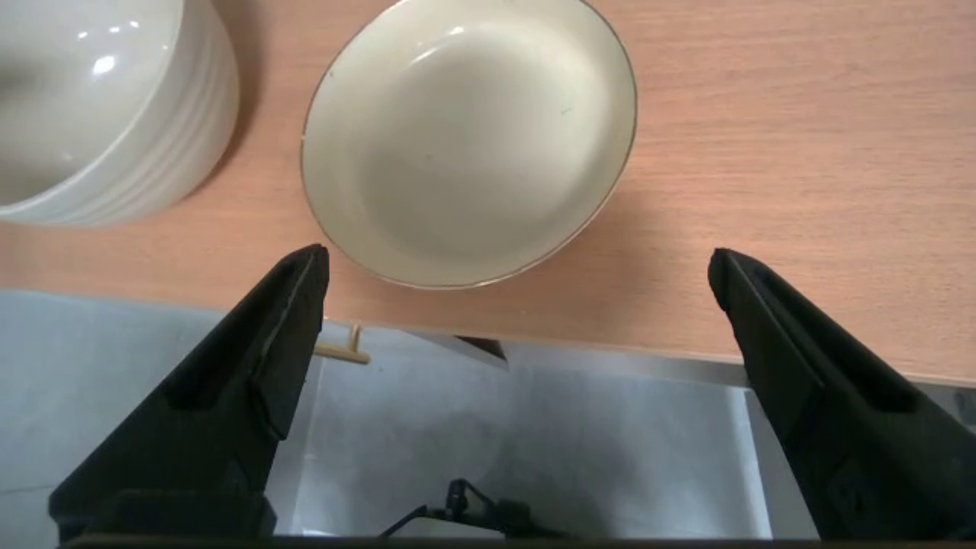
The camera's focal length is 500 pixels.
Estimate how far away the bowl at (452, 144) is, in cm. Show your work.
True span ≈ 15.2 cm
Opposite edges: (302, 144), (630, 144)
Apparent span = 630 − 302 = 328 px
Distance = focal length × true span / apparent span = 500 × 15.2 / 328 = 23.2 cm
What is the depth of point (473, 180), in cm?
23.2
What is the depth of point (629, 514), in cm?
83.4
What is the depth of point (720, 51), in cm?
22.6
